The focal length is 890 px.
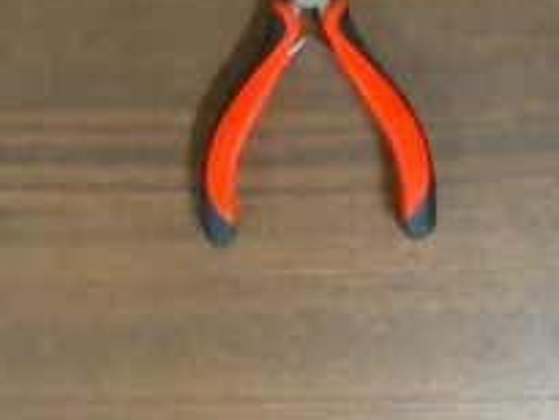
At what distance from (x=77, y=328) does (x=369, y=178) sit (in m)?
0.11

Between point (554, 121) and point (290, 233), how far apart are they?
0.10 metres

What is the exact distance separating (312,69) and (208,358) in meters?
0.11

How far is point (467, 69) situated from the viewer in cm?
30.2

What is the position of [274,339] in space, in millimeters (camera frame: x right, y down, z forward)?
(-3, 44, 311)

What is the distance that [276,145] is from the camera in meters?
0.30

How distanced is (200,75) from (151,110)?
0.02 metres

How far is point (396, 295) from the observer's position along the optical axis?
0.31m

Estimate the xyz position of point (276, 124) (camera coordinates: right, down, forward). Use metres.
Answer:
(-0.002, -0.030, 0.302)

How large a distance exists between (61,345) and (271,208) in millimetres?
89

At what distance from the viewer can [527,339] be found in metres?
0.31

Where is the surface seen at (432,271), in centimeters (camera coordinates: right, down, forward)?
(5.0, 2.0, 30.9)

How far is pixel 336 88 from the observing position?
301mm

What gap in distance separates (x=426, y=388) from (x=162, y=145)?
122 millimetres

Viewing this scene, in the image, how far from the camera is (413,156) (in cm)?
29.1

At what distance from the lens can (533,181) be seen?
1.005 feet

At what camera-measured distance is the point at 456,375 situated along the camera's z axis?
31.4 centimetres

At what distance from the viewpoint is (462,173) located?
306 mm
